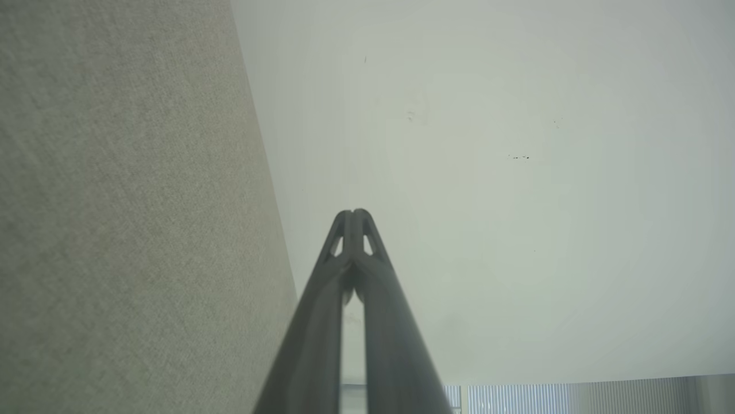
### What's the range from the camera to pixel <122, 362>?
14.8 cm

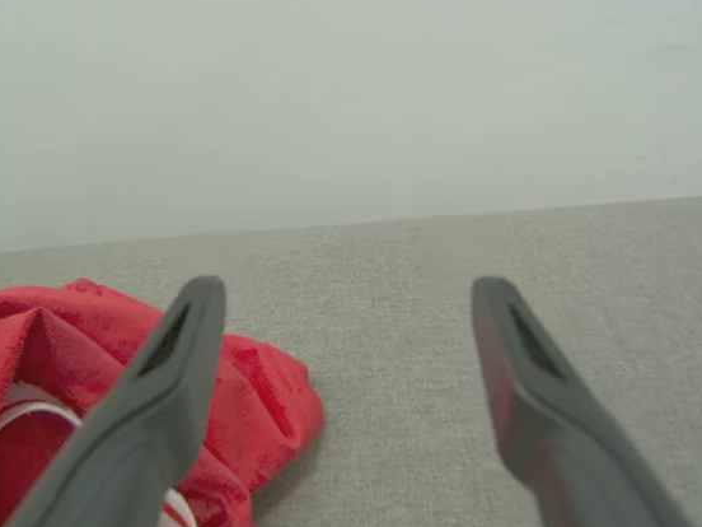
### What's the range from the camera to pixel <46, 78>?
59.1 cm

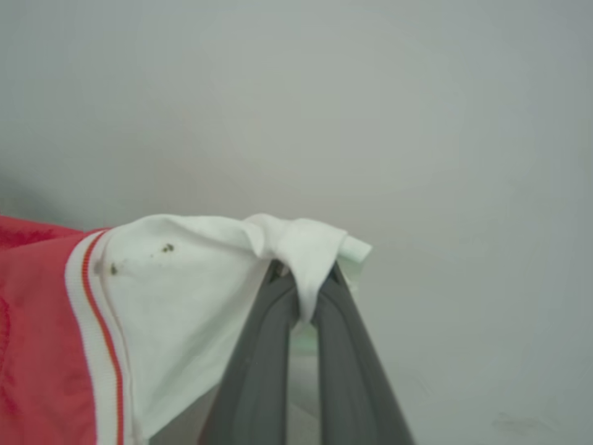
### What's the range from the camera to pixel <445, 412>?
55.5 cm

